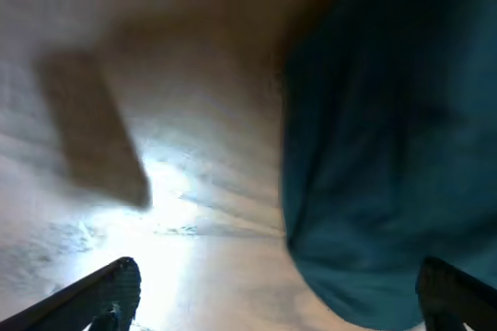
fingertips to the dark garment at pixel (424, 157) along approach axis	5.4 centimeters
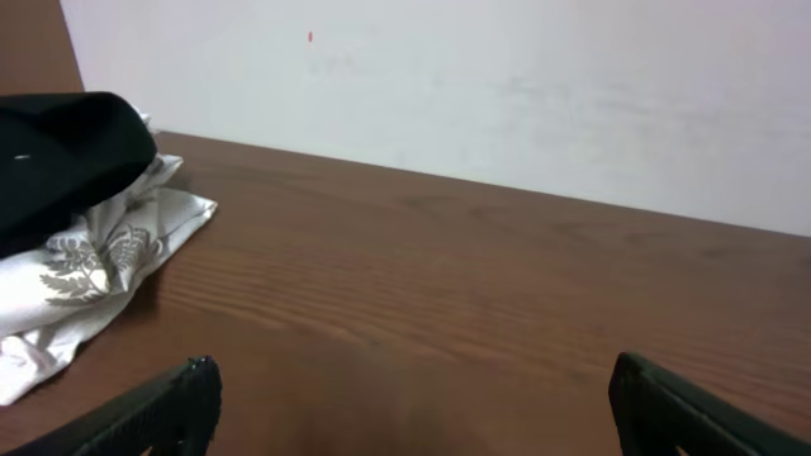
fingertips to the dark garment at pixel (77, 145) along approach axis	20.7 centimeters
